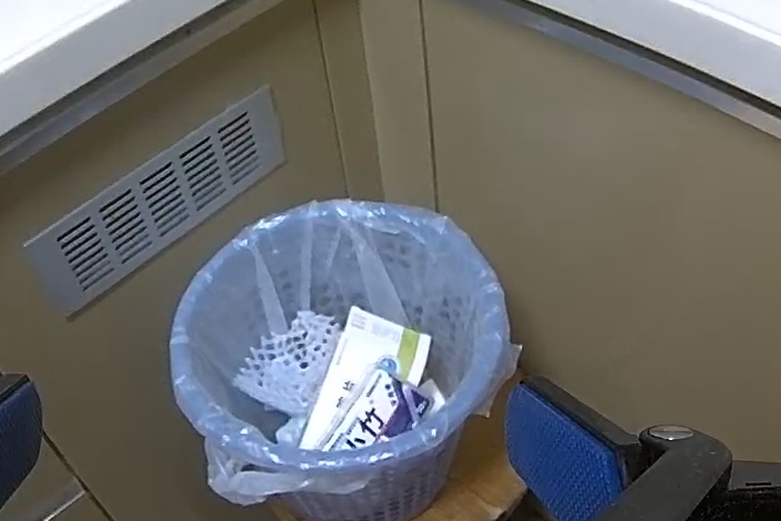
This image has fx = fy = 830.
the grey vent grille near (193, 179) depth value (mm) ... 641
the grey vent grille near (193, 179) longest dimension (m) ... 0.226
